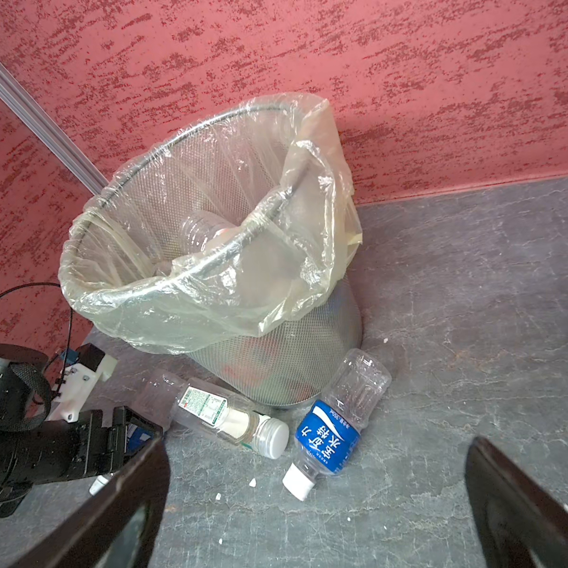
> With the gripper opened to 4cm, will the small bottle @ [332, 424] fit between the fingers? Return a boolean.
False
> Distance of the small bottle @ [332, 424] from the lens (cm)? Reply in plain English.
The distance between the lens and the small bottle @ [332, 424] is 34.3cm.
